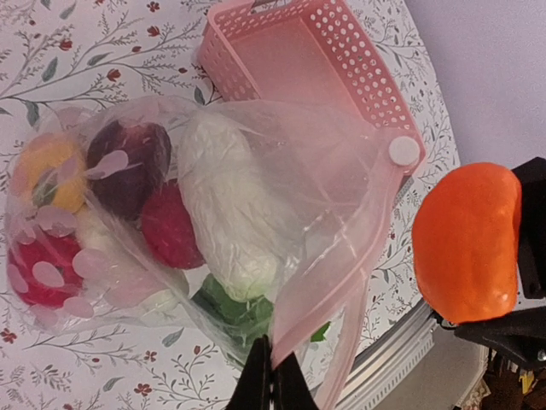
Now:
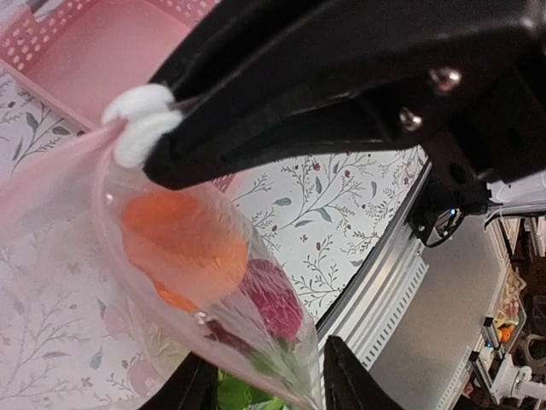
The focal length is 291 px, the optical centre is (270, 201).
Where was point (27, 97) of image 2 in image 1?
[201, 73]
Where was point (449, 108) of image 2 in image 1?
moved
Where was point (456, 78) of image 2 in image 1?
out of view
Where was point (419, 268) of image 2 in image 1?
[427, 343]
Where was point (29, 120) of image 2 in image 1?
[197, 95]
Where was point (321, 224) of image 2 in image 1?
[381, 282]
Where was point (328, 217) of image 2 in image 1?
[387, 278]
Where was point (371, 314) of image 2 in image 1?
[386, 368]
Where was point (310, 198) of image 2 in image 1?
[382, 259]
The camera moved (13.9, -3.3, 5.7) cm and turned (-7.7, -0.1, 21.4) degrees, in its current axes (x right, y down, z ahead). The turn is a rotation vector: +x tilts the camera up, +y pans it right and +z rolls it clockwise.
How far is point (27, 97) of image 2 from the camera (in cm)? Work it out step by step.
Match in image 1: (201, 73)
Lens distortion: too large to triangulate
Estimated depth: about 23.8 cm
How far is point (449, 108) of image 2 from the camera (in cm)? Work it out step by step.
Match in image 1: it moved, so can't triangulate
Estimated depth: about 5.7 cm
